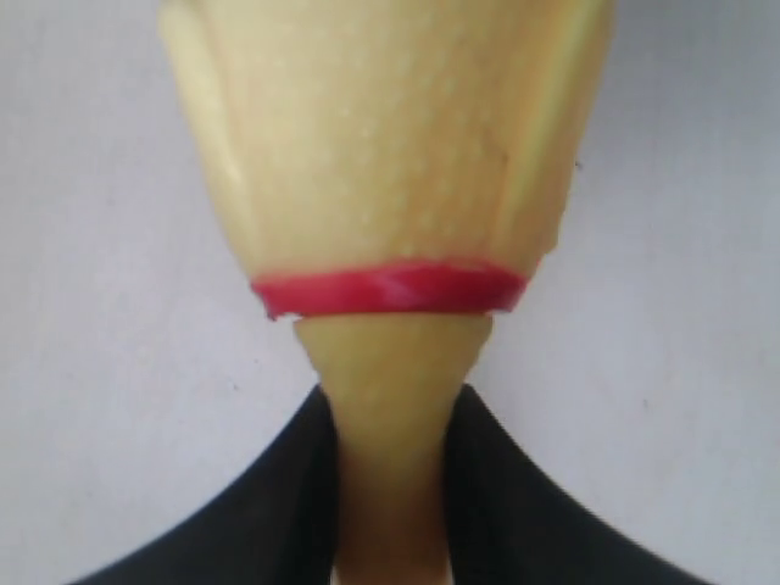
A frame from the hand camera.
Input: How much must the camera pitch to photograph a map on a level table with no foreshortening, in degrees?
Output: 8 deg.
